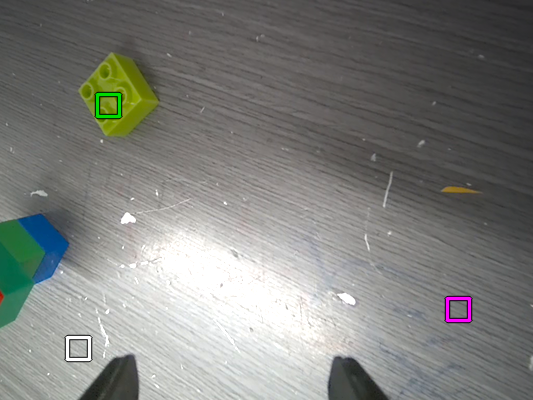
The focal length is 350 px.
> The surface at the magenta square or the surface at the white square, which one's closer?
the surface at the magenta square
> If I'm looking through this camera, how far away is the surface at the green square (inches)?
~7.6 inches
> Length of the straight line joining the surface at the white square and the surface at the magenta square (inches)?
~9.6 inches
